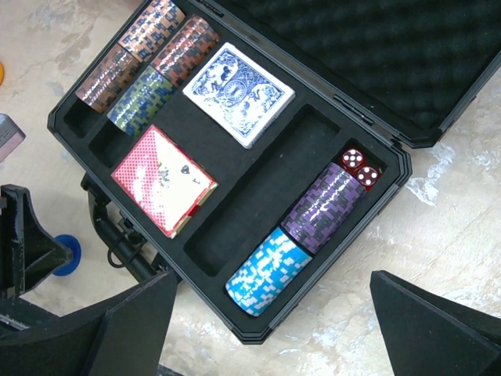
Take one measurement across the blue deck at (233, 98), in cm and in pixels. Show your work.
Real size: about 6.4 cm
Edge pixels: (215, 120), (261, 68)
Size in the image = sqrt((261 - 215)^2 + (120 - 68)^2) = 69 px
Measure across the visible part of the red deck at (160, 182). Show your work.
Real size: about 6.5 cm
Edge pixels: (139, 206), (186, 156)
Size in the image = sqrt((186 - 139)^2 + (206 - 156)^2) = 69 px
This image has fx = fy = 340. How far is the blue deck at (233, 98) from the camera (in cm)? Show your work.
Depth = focal length * real size / size in the image = 340 * 6.4 / 69 = 31.5 cm
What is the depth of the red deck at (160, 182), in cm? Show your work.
Depth = focal length * real size / size in the image = 340 * 6.5 / 69 = 32.0 cm
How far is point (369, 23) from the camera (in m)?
0.272
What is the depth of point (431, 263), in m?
0.307
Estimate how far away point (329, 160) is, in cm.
29.0
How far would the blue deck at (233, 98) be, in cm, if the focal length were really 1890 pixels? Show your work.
Depth = focal length * real size / size in the image = 1890 * 6.4 / 69 = 175.3 cm
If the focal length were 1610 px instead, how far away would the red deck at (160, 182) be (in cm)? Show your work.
Depth = focal length * real size / size in the image = 1610 * 6.5 / 69 = 151.7 cm
